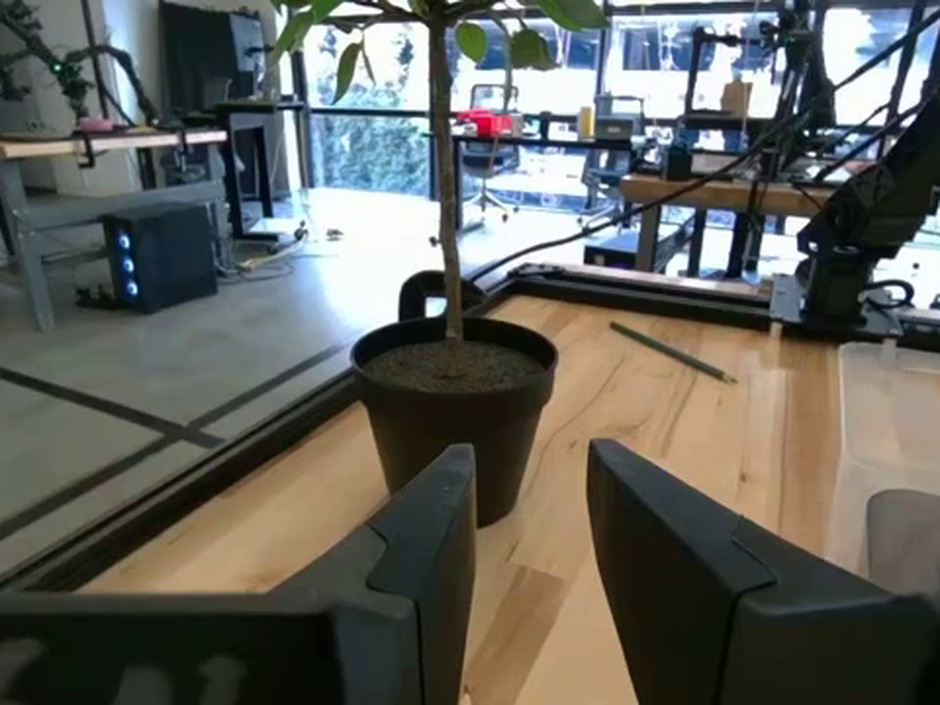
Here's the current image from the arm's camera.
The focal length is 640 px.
Prompt: How far should the end effector advance along its axis to be level with the plant pot near <422, 420>?
Response: 20.5 cm

Prompt: Robot, is the potted plant near <453, 371> under 12 cm from your finger tips?
Response: no

Prompt: Quick one: lateral offset from the jaws to the plant pot near <422, 420>?
Response: 3.6 cm left

